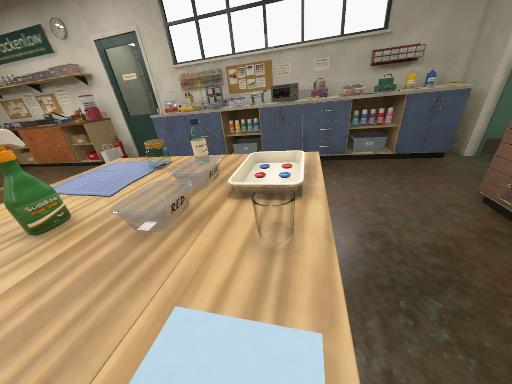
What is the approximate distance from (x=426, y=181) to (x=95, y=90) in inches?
220.92

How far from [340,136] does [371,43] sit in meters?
1.292

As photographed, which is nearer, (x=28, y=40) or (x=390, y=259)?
(x=390, y=259)

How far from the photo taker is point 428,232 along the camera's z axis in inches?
54.54

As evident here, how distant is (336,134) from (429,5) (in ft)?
5.828

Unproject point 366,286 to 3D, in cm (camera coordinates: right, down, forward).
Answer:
(61.2, 52.4, 107.2)

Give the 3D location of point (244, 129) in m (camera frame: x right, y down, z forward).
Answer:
(-0.180, -0.976, 3.021)

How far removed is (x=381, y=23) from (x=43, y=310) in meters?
3.816

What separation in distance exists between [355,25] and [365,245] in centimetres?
296.0

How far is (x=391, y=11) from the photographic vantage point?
2409mm

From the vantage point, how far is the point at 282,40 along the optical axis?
2857 millimetres

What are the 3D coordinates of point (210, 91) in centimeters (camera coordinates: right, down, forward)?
(-73.9, -163.3, 314.3)

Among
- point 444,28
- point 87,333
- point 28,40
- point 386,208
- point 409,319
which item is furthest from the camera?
point 28,40

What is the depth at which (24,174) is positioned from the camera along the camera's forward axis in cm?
40.8

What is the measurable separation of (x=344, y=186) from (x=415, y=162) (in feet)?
3.932

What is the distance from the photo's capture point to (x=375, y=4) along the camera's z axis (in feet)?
8.107

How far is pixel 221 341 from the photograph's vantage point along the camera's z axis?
0.685 feet

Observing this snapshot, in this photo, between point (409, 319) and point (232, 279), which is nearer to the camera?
point (232, 279)

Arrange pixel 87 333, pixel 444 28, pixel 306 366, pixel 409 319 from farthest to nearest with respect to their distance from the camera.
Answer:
pixel 444 28 > pixel 409 319 > pixel 87 333 > pixel 306 366

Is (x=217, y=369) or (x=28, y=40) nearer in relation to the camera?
(x=217, y=369)

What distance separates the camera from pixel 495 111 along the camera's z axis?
2220 millimetres

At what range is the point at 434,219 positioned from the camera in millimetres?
1501

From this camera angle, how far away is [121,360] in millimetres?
203
